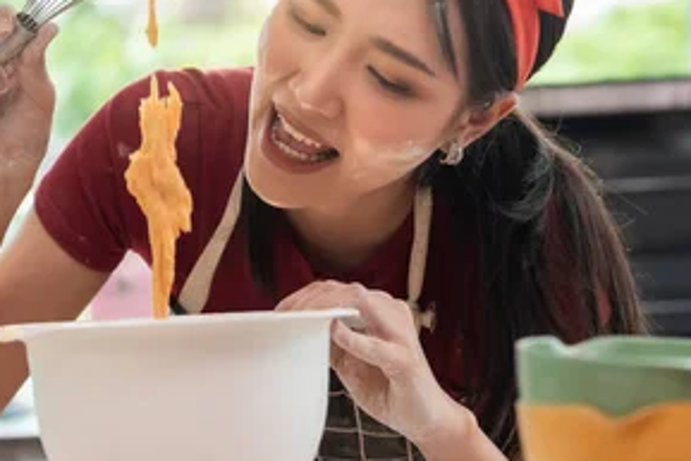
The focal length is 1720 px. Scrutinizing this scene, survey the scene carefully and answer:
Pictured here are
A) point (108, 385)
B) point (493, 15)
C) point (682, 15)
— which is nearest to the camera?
point (108, 385)

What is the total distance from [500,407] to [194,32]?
2.81 meters

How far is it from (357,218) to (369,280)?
2.3 inches

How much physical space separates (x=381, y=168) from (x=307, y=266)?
0.63 ft

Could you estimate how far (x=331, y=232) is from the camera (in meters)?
1.55

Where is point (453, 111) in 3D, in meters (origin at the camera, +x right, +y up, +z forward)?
(0.09, 0.10, 1.37)

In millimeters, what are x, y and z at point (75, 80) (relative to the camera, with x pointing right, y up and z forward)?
(-638, 356, 4041)

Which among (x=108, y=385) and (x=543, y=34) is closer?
(x=108, y=385)

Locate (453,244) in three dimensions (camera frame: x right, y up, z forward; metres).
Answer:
(0.10, -0.01, 1.55)

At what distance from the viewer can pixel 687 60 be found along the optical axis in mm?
3887

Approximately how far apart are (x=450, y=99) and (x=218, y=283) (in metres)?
0.30

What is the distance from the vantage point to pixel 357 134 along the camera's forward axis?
4.38ft

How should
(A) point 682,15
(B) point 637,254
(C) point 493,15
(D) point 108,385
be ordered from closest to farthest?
1. (D) point 108,385
2. (C) point 493,15
3. (B) point 637,254
4. (A) point 682,15

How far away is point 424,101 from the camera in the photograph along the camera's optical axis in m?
1.34

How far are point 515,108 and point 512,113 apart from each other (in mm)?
43

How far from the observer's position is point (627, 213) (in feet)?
8.19

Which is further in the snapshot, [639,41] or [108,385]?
[639,41]

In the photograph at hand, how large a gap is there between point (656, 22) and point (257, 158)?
2665 millimetres

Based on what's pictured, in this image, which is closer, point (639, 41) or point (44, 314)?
point (44, 314)

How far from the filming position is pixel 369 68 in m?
1.31

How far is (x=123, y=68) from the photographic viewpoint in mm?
4044

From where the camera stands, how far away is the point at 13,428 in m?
3.46

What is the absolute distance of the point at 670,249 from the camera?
2503mm
